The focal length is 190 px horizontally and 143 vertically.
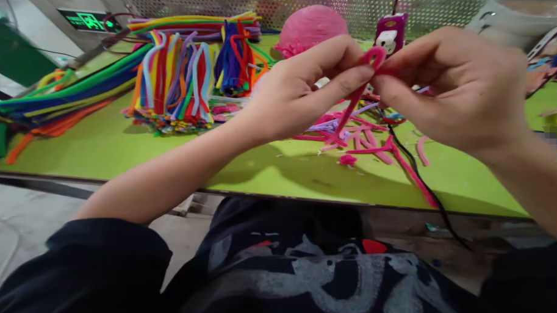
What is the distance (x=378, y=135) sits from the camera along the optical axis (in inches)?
12.34

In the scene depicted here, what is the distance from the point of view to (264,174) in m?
0.264

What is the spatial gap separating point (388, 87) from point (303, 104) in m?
0.065

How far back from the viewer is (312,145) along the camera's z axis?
0.989ft

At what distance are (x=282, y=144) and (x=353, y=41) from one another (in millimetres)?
195

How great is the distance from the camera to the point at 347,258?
0.201 m

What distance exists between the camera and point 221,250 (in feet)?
0.940

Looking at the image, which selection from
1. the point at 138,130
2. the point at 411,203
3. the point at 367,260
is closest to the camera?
the point at 367,260

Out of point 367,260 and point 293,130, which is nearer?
point 293,130

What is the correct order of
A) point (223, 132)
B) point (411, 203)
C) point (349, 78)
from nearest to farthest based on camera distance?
point (349, 78), point (223, 132), point (411, 203)

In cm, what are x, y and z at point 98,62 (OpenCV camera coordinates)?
(-39.9, -27.7, 44.7)

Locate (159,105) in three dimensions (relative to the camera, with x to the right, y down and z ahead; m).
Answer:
(-0.178, -0.102, 0.297)

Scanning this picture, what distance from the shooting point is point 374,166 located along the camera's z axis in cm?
27.7

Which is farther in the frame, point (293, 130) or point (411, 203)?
point (411, 203)

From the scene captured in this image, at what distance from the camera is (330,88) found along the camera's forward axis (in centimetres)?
13.9

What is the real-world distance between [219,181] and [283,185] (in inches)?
3.40

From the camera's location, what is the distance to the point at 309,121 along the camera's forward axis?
148 mm

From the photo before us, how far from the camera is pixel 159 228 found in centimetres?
89.2

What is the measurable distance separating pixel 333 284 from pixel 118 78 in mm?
519

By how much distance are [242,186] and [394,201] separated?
0.201 metres

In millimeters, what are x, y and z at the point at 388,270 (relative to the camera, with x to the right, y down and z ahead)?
(114, 158, 192)

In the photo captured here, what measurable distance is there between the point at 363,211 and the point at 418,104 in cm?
46.3

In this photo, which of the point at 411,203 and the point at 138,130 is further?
the point at 138,130
